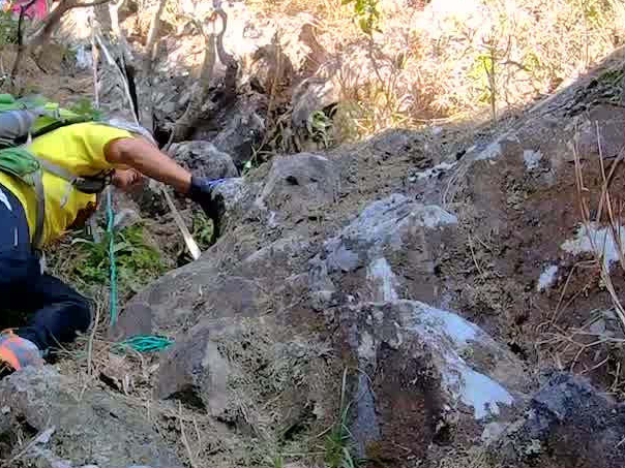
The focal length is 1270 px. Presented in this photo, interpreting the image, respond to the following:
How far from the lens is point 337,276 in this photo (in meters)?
4.52

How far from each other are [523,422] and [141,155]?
2.58 m

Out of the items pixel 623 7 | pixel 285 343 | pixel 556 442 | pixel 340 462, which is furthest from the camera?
pixel 623 7

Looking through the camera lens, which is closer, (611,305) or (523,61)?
(611,305)

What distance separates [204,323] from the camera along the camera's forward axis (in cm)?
457

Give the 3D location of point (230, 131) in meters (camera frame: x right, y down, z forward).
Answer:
(-0.50, -0.62, 7.61)

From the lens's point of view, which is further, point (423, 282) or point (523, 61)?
point (523, 61)

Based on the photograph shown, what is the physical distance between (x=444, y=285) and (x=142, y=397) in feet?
3.62

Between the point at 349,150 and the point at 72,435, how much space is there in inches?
102

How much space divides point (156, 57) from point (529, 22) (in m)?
2.64

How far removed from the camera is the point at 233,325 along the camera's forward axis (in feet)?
14.6

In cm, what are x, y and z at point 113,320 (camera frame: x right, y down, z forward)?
(-81, 35, 511)

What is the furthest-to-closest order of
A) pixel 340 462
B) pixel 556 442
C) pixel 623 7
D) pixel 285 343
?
pixel 623 7 > pixel 285 343 > pixel 340 462 > pixel 556 442

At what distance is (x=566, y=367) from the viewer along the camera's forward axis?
3.90 metres

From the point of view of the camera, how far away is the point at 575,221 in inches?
172

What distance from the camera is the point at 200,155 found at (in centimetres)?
689

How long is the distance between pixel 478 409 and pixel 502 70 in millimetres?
4132

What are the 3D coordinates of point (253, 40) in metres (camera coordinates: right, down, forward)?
(-0.40, -1.26, 8.25)

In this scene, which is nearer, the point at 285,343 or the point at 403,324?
the point at 403,324

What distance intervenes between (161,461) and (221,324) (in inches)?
31.9

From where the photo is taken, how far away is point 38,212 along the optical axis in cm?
513

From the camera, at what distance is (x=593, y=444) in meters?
2.99

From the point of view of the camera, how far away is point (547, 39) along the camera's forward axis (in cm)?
706
